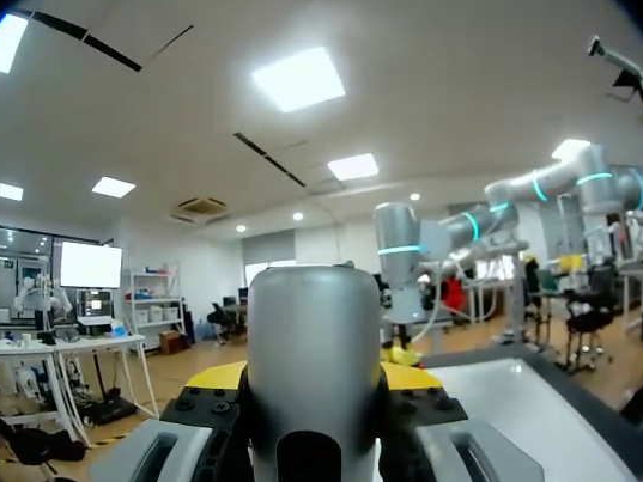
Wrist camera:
real distance the grey cylindrical probe at [313, 368] to the spot at [370, 207]: 4.94 m
range to the grey cylindrical probe at [313, 368]: 0.07 m
the spot at [214, 121] camera distance: 2.10 m
estimated 3D distance, the spot at [443, 90] to the spot at [102, 235]: 6.23 m
the spot at [134, 156] z-depth: 2.22 m
